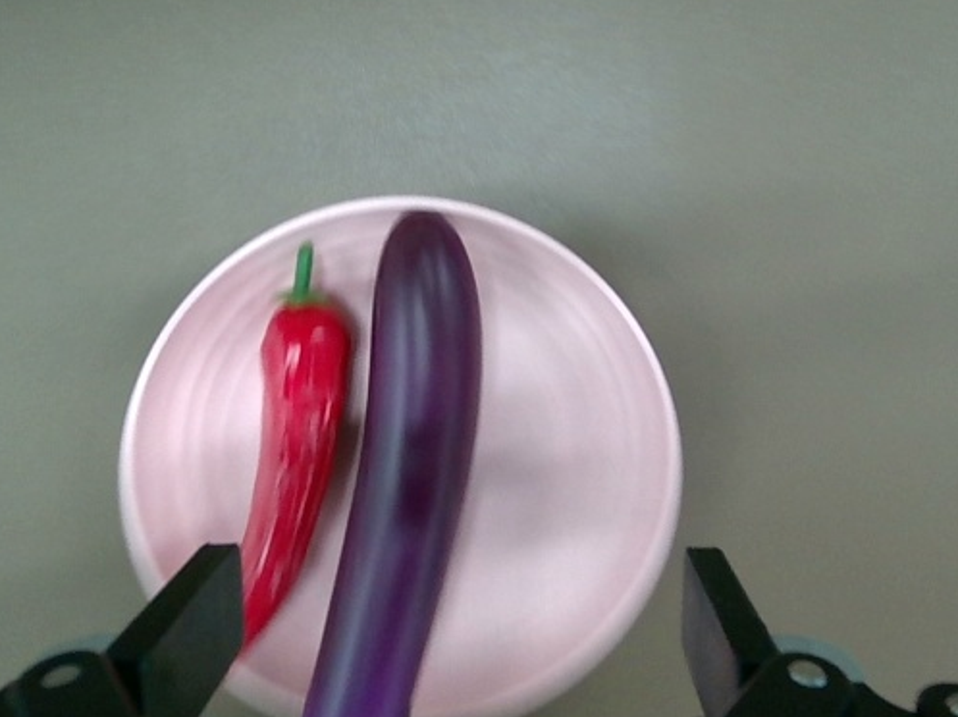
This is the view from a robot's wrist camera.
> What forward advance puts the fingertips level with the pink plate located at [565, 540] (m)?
0.124 m.
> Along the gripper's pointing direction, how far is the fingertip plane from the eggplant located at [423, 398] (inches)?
3.3 in.
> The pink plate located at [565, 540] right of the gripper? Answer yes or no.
Yes.
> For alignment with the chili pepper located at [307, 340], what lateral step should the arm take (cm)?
6.1 cm to the left.
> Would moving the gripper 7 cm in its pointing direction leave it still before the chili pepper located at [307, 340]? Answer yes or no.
Yes.
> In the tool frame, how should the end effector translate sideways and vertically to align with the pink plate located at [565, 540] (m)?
0.031 m to the right, 0.051 m down.
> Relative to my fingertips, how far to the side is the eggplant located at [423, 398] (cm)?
1.9 cm to the left.
